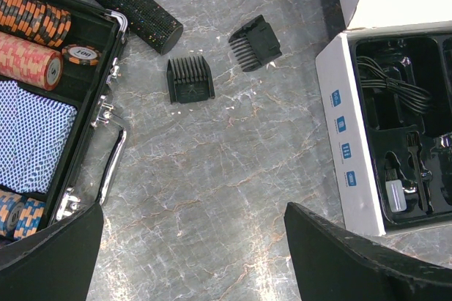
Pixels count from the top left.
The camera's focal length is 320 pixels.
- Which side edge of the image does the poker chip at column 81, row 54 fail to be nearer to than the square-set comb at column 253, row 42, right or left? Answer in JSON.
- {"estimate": "right"}
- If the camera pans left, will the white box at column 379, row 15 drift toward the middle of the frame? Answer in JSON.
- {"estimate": "no"}
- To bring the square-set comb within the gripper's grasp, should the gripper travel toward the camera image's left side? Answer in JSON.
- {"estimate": "no"}
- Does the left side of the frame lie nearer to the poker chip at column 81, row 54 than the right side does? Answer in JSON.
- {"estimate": "yes"}
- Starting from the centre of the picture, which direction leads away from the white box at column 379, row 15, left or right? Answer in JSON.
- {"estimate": "left"}
